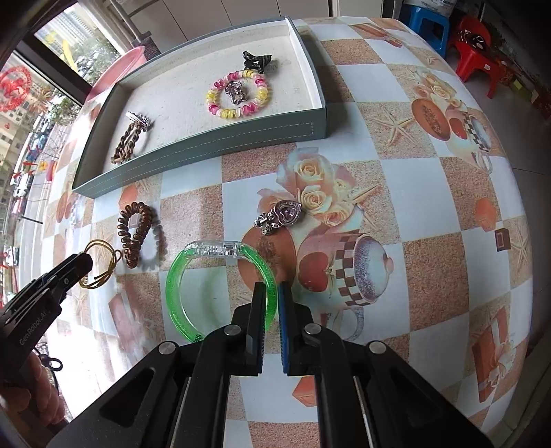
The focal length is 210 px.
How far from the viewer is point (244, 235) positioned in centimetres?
15.3

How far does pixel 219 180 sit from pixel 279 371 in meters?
0.155

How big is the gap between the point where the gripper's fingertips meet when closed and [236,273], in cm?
3.3

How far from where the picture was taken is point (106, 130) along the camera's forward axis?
216 millimetres

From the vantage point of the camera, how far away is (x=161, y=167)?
172 millimetres

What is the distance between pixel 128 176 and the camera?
0.571 ft

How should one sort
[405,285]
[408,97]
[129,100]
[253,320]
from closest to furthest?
[253,320] → [405,285] → [408,97] → [129,100]

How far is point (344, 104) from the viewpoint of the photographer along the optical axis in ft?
0.519

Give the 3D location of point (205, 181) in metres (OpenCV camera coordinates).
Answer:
(-0.054, -0.046, 0.169)

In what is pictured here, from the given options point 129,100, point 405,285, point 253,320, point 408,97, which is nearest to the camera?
point 253,320

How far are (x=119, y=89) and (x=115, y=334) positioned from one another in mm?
367

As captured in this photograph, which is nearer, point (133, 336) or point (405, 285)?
point (405, 285)

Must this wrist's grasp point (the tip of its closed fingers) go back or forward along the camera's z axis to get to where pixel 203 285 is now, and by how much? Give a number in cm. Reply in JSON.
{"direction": "forward", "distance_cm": 2.3}

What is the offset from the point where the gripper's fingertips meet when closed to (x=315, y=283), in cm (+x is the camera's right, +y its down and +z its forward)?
(2.9, -0.4, 0.8)

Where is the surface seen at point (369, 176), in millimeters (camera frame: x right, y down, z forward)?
(75, -44, 143)

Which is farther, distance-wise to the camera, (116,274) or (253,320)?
(116,274)

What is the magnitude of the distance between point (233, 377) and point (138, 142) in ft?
0.847

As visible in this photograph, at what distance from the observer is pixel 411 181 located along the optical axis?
5.31 inches

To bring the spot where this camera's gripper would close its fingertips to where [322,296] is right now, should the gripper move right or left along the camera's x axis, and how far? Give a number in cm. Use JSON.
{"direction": "right", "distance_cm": 3.4}

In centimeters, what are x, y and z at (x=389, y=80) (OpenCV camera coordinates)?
(12.7, -16.4, 15.3)

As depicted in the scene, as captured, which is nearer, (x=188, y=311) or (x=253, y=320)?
(x=253, y=320)

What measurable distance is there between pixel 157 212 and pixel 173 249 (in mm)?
42

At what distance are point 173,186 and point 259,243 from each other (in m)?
0.098

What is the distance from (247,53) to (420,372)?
331 millimetres

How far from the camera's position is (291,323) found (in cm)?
7.8

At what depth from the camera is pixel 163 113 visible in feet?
0.646

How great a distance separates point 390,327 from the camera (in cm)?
12.0
